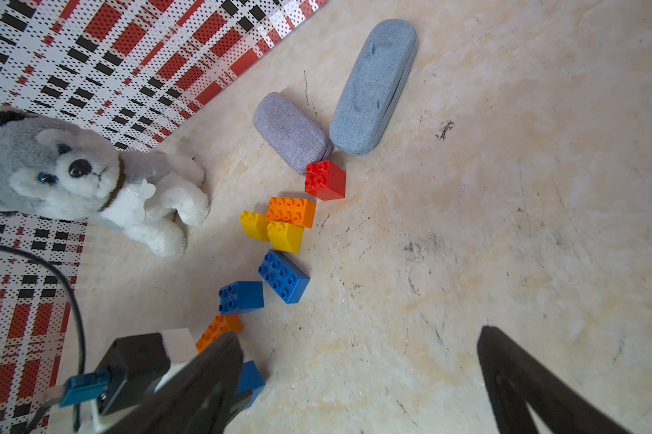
Give me the fingertip distance to the long blue brick at pixel (283, 276). Use millimeters.
218mm
In image terms, is the blue-grey case at pixel (373, 86) left of the end effector?
nope
After a 500mm push forward along its pointing axis, is the end effector still shy of the orange brick at pixel (290, 212)?
nope
Does the red brick at pixel (326, 180) lie left or right of the jaws?
left
How far must I push the gripper forward so the fingertips line up with the lilac-grey case at pixel (292, 133), in millimeters?
268mm
Approach-axis distance from fingertips to the red brick at pixel (326, 180), please. Use millimeters.
201mm
